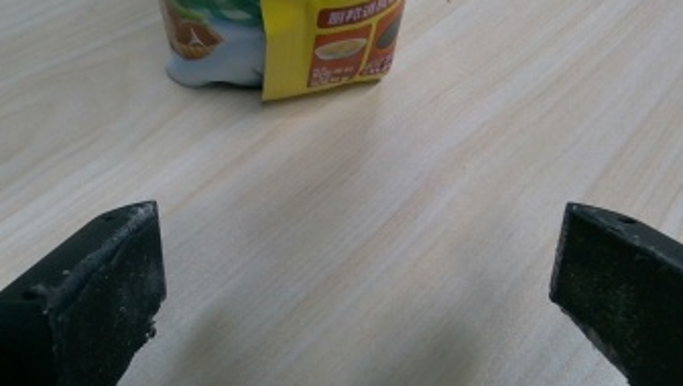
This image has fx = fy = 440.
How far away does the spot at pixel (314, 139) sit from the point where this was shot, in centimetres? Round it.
That's 15 centimetres.
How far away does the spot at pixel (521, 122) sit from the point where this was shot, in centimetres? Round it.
That's 16 centimetres.
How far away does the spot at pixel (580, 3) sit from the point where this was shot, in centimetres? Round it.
That's 19 centimetres.
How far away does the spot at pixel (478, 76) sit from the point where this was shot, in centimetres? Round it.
That's 17 centimetres.
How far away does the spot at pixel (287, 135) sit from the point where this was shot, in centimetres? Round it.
That's 15 centimetres.
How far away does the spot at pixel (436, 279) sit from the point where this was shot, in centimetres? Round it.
That's 12 centimetres.
